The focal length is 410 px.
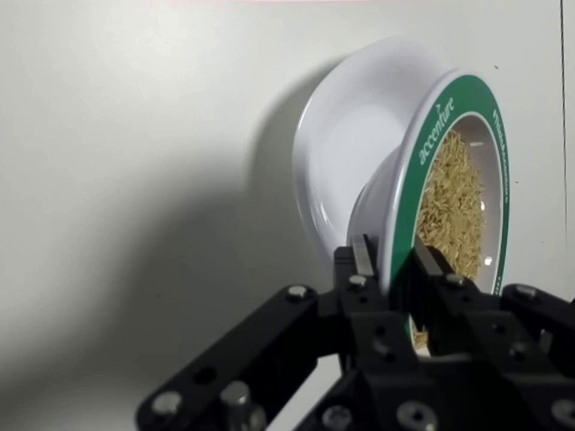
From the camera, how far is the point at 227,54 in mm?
279

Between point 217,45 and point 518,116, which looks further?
point 518,116

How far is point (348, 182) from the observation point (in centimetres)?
34.7

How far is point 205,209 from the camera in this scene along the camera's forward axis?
0.28m

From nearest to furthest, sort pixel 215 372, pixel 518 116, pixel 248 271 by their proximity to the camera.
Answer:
pixel 215 372, pixel 248 271, pixel 518 116

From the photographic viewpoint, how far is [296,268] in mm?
334

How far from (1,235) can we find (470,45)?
0.46m

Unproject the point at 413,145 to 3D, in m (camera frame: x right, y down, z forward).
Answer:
(0.045, -0.025, 0.145)

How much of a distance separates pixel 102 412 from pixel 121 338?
0.05m

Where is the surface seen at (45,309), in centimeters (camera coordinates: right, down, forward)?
(-13.4, 5.3, 23.5)

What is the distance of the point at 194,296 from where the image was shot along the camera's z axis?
0.28 metres

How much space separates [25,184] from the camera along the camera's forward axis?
0.22 m

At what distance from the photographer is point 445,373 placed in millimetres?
91

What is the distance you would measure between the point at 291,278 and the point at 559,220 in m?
0.53

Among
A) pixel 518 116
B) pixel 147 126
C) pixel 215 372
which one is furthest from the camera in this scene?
pixel 518 116

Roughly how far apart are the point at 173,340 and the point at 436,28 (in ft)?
1.22

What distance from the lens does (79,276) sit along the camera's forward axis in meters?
0.24

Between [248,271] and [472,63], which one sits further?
[472,63]

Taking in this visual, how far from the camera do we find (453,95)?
16.4 centimetres

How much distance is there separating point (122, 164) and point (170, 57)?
0.07m

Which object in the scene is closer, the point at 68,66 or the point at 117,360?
the point at 68,66

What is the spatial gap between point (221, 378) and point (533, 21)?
1.996 ft

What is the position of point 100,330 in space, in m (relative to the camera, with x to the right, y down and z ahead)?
(-0.112, 0.069, 0.252)
